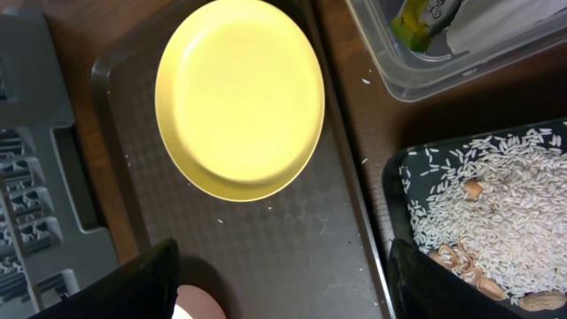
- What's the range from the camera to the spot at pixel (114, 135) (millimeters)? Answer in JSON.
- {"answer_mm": 366}
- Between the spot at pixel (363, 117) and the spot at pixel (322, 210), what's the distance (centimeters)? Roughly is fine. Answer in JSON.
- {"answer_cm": 9}
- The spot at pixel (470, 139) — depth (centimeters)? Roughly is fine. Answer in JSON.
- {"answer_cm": 21}
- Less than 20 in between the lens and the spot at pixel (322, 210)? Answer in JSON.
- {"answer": true}
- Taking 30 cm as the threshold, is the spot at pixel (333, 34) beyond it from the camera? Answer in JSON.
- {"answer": false}
